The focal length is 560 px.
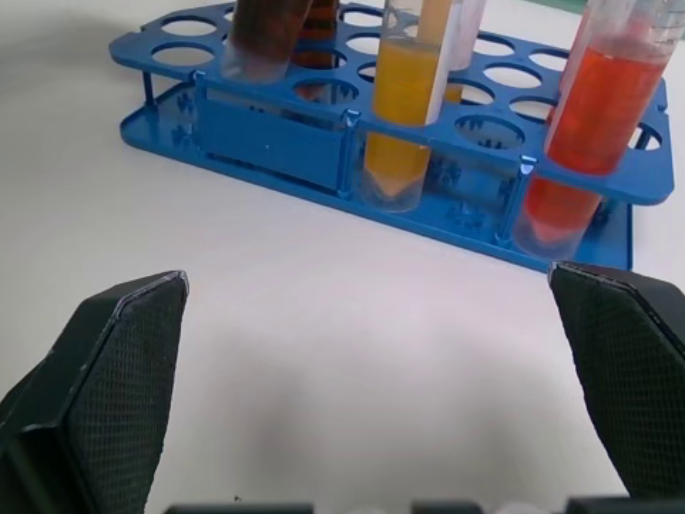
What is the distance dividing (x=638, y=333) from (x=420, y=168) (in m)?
0.170

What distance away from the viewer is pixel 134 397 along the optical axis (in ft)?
0.249

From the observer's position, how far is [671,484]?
0.225 feet

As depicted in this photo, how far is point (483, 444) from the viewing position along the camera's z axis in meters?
0.164

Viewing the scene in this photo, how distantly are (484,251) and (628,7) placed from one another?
98mm

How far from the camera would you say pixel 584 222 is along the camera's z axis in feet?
0.748

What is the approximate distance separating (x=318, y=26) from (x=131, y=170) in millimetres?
113

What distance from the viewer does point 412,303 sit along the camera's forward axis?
0.684 feet

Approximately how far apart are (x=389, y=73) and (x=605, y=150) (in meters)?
0.084

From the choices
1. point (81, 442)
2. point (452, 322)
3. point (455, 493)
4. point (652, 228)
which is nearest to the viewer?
point (81, 442)

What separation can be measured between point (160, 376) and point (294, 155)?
172mm

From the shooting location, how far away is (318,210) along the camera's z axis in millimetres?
248

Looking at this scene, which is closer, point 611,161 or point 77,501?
point 77,501

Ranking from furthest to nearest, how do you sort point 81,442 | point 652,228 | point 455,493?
point 652,228
point 455,493
point 81,442

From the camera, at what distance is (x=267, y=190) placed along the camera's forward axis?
0.840 ft

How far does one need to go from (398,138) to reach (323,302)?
0.241ft

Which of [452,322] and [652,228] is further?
[652,228]

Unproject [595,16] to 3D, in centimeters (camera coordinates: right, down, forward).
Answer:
(8.3, -7.9, 18.9)

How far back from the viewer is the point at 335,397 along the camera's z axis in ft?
0.566

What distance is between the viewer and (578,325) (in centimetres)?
9.5

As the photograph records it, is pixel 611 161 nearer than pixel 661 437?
No

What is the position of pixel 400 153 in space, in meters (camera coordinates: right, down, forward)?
(0.024, -0.042, 0.232)

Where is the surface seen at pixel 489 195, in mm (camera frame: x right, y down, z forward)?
(66, -28, 256)
